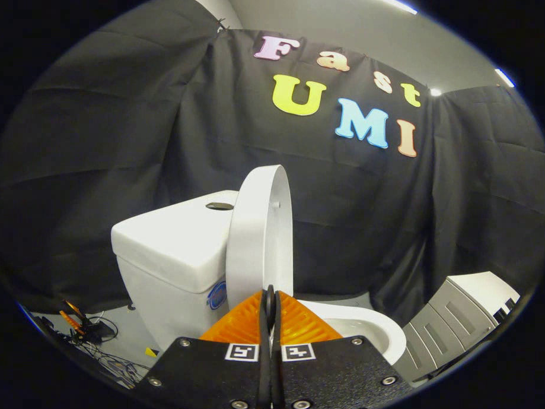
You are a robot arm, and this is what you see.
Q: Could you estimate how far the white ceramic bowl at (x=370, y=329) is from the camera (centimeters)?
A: The white ceramic bowl at (x=370, y=329) is at a depth of 36.9 centimeters.
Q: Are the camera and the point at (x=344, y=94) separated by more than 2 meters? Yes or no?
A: No
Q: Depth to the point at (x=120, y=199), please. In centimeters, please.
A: The point at (x=120, y=199) is at a depth of 71.4 centimeters.
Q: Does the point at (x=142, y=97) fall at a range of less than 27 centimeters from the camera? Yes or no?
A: No
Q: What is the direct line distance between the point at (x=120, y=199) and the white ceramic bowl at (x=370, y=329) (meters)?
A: Between the point at (x=120, y=199) and the white ceramic bowl at (x=370, y=329), the distance is 1.120 meters.
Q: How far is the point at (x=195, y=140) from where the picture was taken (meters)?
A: The point at (x=195, y=140) has a depth from the camera of 0.916 meters.
